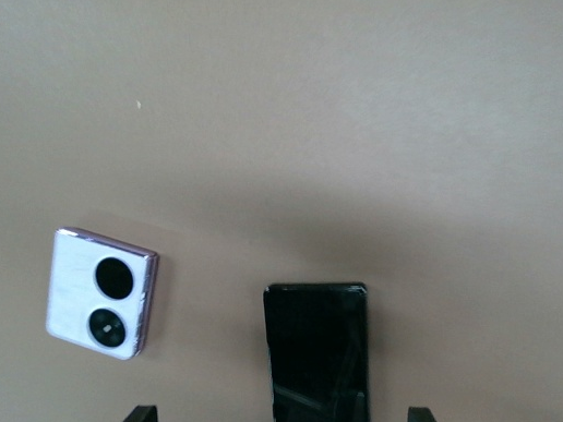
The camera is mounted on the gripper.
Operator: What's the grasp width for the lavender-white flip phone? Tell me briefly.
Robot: Around 78 mm, I'd say.
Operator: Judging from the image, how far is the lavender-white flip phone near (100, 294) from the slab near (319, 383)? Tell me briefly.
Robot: Best guess: 171 mm.
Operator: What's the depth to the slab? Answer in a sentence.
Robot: It's roughly 298 mm from the lens.
